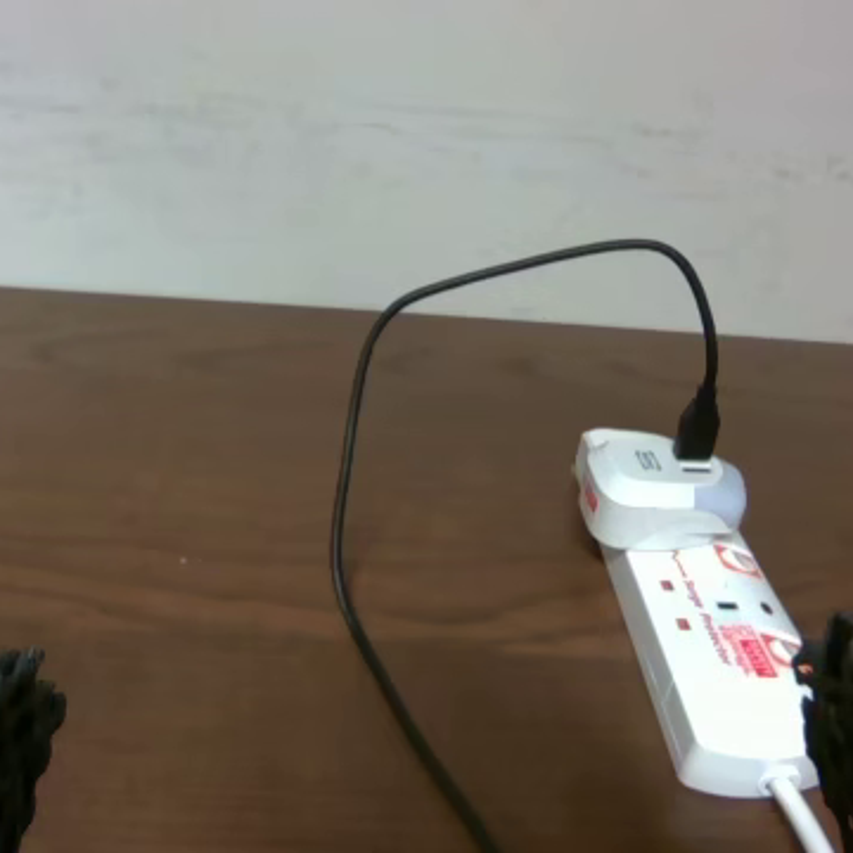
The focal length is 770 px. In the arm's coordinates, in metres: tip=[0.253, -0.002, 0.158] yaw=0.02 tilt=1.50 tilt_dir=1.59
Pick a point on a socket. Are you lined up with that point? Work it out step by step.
Socket: pixel (693, 621)
Going straight down, the gripper lands: below the image
Offset right in the image ~ 0.122 m
Offset up in the image ~ 0.164 m
Image right, in the arm's axes = (cos(yaw), sin(yaw)) = (cos(0.02), sin(0.02)) = (1.000, 0.020)
Image up, in the arm's axes = (-sin(yaw), cos(yaw)) = (-0.020, 1.000)
Move = offset right * image right + offset up * image up = 0.122 * (1.000, 0.020) + 0.164 * (-0.020, 1.000) = (0.119, 0.166) m
Goal = tip + move = (0.253, -0.002) + (0.119, 0.166) = (0.372, 0.164) m
Length of the move = sqrt(0.119**2 + 0.166**2) = 0.204 m
Lined up (within 0.02 m)? 0.204 >= 0.02, so no
